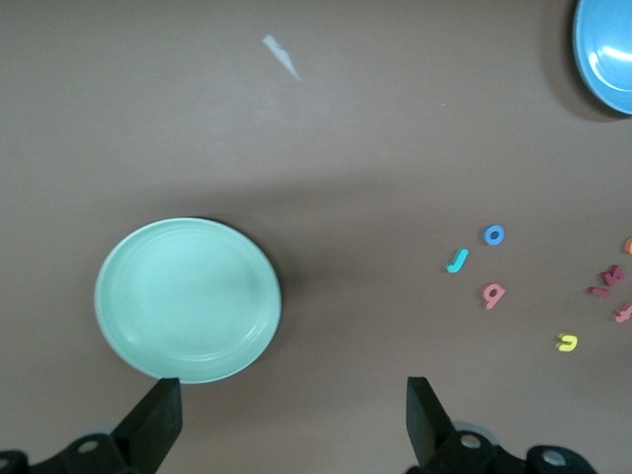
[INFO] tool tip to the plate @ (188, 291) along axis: 28 cm
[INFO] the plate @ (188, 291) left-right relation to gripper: Left
